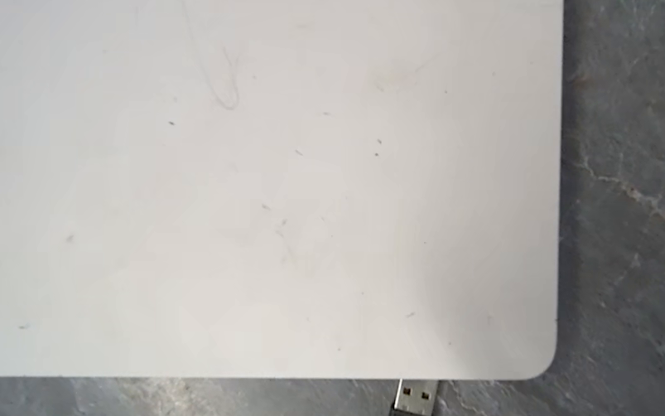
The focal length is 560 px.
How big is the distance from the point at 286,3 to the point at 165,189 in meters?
0.06

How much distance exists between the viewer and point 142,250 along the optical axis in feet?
0.57

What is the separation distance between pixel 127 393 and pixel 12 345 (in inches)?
1.40

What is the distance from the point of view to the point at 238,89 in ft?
0.56

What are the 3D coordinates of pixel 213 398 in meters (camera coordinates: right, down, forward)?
(-0.038, 0.058, 0.182)

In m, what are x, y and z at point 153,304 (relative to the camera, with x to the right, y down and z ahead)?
(-0.052, 0.028, 0.173)

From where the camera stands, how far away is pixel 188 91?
17.3 centimetres

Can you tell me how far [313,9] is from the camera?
0.17m

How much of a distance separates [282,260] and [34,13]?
0.10 metres

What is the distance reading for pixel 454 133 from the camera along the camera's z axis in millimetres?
161

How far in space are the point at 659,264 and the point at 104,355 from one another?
0.17 m

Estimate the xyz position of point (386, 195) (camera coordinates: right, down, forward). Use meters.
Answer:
(0.017, -0.003, 0.163)

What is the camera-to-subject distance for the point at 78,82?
178 mm

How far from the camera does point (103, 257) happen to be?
17.6cm

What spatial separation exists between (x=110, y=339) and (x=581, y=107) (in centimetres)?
15.8

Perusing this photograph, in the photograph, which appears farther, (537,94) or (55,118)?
(55,118)

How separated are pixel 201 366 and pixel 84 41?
3.76 inches

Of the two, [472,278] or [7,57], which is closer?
[472,278]

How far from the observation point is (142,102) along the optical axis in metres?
0.17

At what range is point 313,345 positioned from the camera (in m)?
0.17
